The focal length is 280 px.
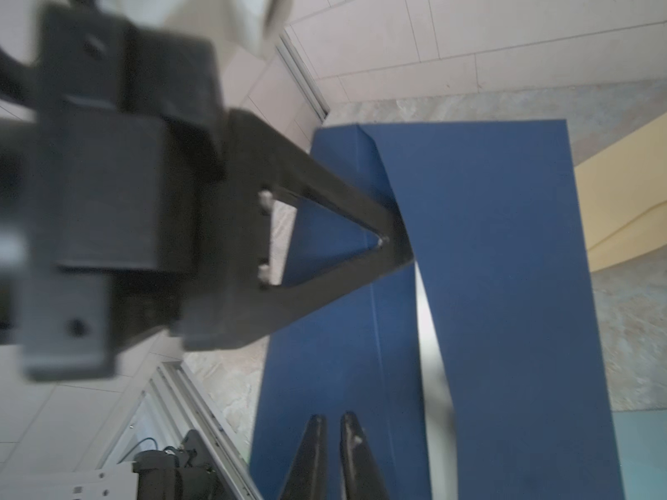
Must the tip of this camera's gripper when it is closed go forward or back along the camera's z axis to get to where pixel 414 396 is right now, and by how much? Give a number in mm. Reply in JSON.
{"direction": "forward", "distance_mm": 20}

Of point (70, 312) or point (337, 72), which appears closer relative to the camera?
point (70, 312)

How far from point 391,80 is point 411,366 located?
637 millimetres

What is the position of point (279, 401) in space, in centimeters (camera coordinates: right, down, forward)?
(-2.1, 5.4, 10.4)

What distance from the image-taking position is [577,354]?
0.120m

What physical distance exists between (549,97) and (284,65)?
1.816ft

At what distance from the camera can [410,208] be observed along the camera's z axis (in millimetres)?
117

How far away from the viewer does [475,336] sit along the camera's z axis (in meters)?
0.116

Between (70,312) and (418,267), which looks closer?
(70,312)

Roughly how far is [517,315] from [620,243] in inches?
12.86

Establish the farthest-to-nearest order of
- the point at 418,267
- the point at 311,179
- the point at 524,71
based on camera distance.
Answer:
the point at 524,71 > the point at 418,267 > the point at 311,179

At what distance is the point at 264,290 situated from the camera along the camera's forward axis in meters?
0.086

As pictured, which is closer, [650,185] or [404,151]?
[404,151]

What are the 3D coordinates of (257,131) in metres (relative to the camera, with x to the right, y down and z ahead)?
(-0.023, -0.033, 0.085)

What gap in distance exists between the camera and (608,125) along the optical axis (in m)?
0.394

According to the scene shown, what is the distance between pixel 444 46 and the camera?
0.500 m

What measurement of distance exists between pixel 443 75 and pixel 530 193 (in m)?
0.516

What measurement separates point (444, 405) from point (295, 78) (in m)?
0.781

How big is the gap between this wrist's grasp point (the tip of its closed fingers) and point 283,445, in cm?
2.4

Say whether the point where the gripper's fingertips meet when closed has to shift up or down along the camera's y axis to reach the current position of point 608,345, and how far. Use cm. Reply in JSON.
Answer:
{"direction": "down", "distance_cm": 3.8}

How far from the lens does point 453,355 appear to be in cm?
11.3

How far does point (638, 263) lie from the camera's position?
0.312 m

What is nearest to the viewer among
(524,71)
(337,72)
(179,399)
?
(524,71)

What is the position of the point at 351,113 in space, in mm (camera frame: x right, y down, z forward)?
(45, -319, 724)

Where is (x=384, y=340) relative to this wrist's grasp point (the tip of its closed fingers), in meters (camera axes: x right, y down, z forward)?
(0.022, -0.020, 0.023)

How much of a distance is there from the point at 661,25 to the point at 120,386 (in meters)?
1.043

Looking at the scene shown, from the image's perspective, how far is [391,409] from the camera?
0.110 metres
